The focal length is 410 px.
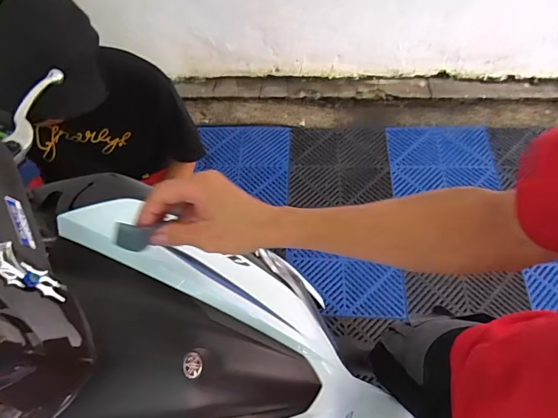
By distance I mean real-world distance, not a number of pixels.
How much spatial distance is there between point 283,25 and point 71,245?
135.8 cm

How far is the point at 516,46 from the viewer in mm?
1654

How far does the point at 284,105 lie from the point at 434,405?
1.274m

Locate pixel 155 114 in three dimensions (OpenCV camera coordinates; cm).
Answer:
(-31.5, -24.2, 103.5)

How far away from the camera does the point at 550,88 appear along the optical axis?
1736 millimetres

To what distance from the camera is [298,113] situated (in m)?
1.703

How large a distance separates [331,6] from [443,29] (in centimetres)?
45.1

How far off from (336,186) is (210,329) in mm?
1161

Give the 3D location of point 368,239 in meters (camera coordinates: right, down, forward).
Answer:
(0.088, 0.030, 0.405)

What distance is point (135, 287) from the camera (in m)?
0.445

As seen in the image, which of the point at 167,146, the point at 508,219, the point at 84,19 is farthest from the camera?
the point at 167,146

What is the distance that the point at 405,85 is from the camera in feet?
5.747

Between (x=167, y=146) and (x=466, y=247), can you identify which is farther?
(x=167, y=146)

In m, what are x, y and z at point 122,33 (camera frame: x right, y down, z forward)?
(-0.601, -0.674, 1.551)

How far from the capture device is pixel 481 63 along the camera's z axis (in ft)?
5.631

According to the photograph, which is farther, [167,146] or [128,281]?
[167,146]

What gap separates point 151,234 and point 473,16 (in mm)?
1645

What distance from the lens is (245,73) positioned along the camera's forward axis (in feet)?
5.775

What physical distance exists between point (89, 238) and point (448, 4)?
5.152ft

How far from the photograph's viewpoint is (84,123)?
1.004 m

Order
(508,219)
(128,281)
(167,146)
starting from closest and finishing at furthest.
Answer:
(508,219) → (128,281) → (167,146)

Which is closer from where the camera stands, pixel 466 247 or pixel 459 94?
pixel 466 247

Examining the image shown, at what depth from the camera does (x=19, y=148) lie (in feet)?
1.423
